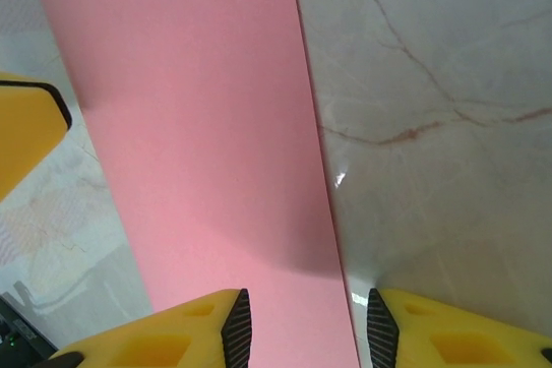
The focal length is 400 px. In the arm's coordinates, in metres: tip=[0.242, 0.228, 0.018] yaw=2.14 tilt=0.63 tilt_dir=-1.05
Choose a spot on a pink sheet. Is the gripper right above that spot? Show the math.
Pink sheet: pixel (172, 11)
Spot straight below the gripper: (331, 284)
Offset right in the image ≈ -0.046 m
Offset up in the image ≈ 0.064 m
Image right, in the arm's axes = (cos(yaw), sin(yaw)) = (cos(2.14), sin(2.14)) = (-0.539, 0.842)
Image up, in the arm's axes = (-sin(yaw), cos(yaw)) = (-0.842, -0.539)
Move = offset right · image right + offset up · image up = -0.046 · (-0.539, 0.842) + 0.064 · (-0.842, -0.539) = (-0.029, -0.073) m
Target = tip + move = (0.242, 0.228) + (-0.029, -0.073) = (0.213, 0.155) m
Distance to move = √((-0.029)² + (-0.073)²) = 0.079 m
Lined up (within 0.02 m)? 0.079 ≥ 0.02, so no
